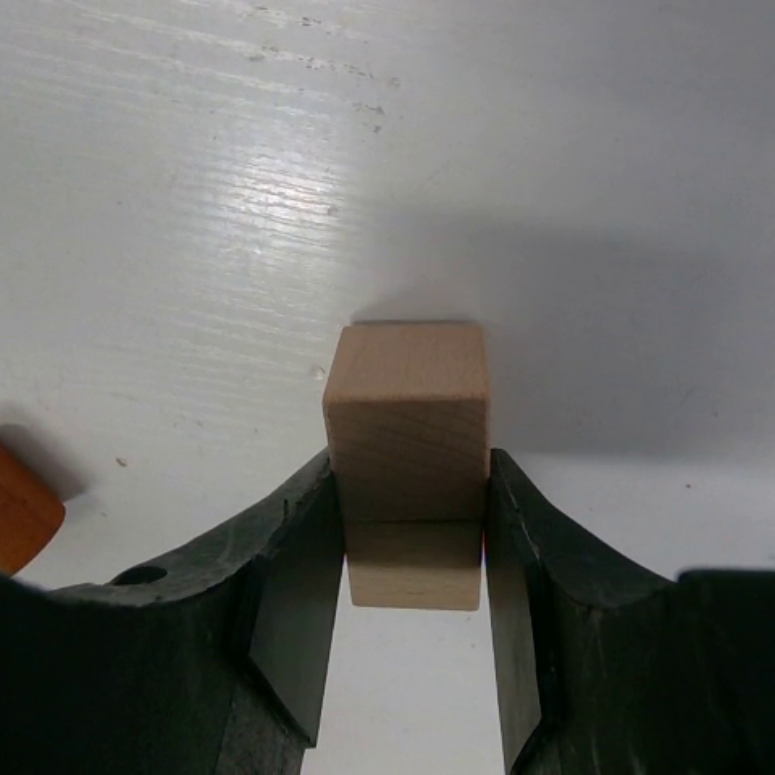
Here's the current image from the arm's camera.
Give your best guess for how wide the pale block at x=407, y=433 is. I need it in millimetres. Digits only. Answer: 29
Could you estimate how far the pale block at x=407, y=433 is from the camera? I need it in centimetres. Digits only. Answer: 11.7
